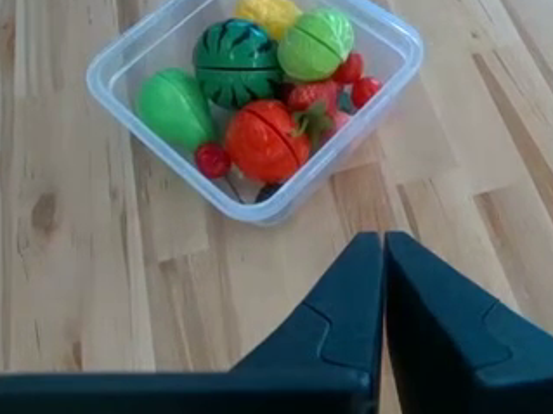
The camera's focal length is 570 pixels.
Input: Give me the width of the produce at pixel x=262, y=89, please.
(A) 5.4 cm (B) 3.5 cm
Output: (A)
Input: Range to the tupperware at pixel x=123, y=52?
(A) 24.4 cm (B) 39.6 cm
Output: (B)
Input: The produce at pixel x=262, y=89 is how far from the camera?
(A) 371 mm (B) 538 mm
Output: (A)
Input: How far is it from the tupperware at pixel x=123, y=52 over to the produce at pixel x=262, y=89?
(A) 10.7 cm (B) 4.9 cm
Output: (A)
